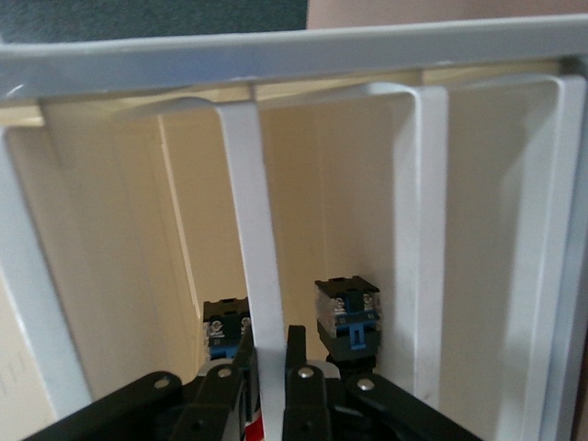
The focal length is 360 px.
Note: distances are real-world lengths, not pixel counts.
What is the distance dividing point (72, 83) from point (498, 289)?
0.683 feet

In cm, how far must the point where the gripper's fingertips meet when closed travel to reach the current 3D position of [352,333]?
5.4

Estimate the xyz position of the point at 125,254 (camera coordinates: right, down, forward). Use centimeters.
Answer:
(-8.6, 1.5, 17.7)

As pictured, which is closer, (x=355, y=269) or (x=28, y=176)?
(x=28, y=176)

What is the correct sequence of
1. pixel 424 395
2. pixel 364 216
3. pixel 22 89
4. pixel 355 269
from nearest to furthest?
pixel 22 89
pixel 424 395
pixel 364 216
pixel 355 269

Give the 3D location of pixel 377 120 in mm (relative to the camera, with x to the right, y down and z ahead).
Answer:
(36, -46, 158)

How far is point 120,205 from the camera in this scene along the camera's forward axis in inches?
7.20

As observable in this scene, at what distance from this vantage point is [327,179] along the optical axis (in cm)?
24.6

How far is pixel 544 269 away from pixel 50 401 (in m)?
0.204

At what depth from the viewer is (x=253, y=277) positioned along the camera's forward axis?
0.408 ft

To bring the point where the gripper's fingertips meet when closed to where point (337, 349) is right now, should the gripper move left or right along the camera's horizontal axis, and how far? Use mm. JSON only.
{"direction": "right", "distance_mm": 33}

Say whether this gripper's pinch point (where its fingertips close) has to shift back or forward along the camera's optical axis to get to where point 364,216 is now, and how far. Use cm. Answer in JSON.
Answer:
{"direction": "forward", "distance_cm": 3.1}

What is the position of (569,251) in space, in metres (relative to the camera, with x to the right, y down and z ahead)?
(0.122, 0.012, 0.159)

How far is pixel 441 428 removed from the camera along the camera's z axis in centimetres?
9.1

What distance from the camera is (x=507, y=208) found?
179 millimetres

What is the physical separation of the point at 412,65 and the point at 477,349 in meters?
0.175

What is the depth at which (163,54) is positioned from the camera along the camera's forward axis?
9.4cm

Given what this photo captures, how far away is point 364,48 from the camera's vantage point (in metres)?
0.110

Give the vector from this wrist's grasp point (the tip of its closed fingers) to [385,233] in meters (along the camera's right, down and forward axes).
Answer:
(0.053, -0.058, 0.006)

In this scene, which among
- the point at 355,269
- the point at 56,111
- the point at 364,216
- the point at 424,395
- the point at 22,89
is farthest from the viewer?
the point at 355,269

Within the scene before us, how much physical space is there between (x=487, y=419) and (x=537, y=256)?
4.48 inches

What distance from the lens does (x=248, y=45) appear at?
100 millimetres

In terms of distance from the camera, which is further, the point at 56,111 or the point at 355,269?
the point at 355,269

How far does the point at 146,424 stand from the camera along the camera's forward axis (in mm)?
101

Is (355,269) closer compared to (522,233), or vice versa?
(522,233)

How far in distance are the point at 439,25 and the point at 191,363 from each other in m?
0.287

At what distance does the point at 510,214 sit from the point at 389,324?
0.083 m
